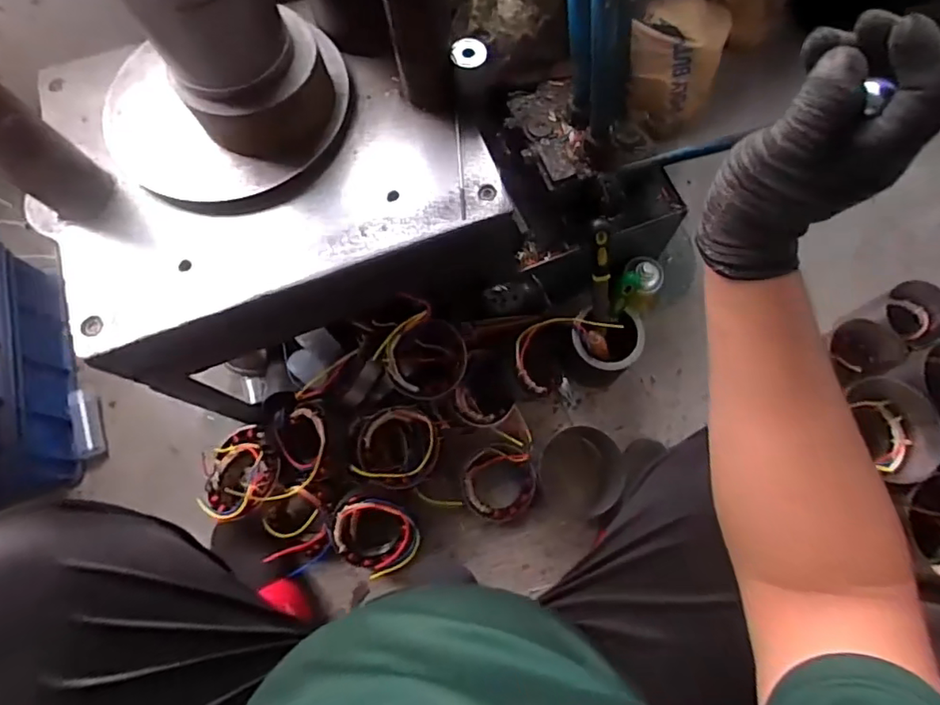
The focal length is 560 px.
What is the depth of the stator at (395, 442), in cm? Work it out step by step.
Opposite edges: (353, 447), (440, 447)
True size ≈ 13.4 cm
Apparent size = 440 - 353 = 87 px
Depth = focal length × true size / apparent size = 560 × 13.4 / 87 = 86.3 cm
